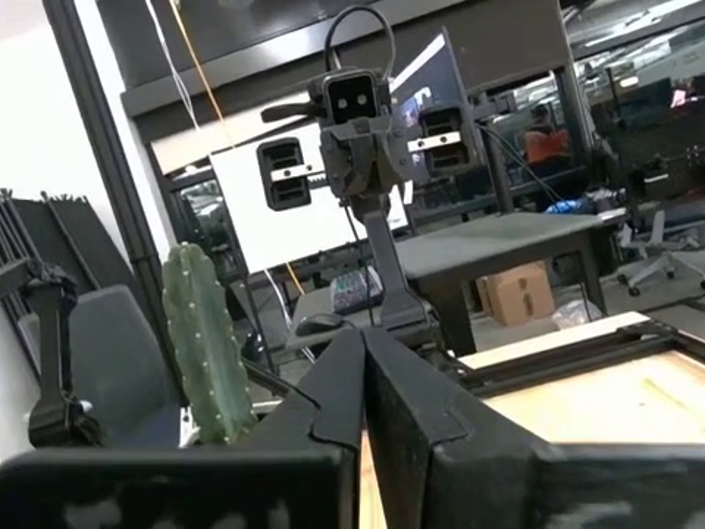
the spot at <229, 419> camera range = 0.52 m
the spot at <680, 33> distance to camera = 3.58 m
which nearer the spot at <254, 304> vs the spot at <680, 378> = the spot at <680, 378>
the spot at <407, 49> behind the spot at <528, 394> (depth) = 2.76 m
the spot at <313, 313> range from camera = 1.29 m
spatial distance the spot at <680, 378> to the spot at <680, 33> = 3.96 m
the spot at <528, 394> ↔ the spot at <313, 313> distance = 0.67 m
